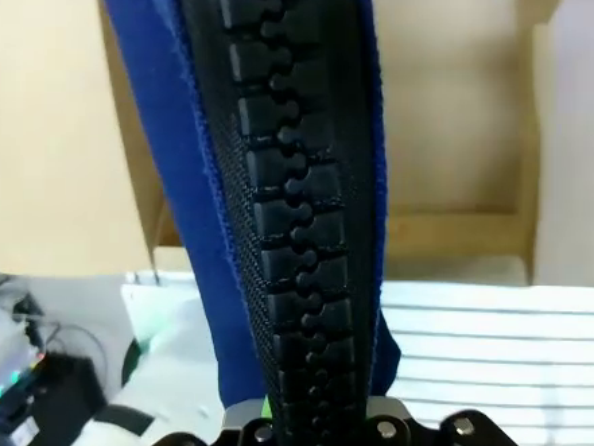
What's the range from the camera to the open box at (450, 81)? 0.244 meters
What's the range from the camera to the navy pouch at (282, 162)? 0.070 meters
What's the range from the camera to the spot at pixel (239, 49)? 0.064 meters
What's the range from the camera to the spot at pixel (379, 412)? 0.115 meters
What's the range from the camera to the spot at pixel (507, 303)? 0.427 meters
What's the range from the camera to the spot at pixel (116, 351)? 1.744 meters
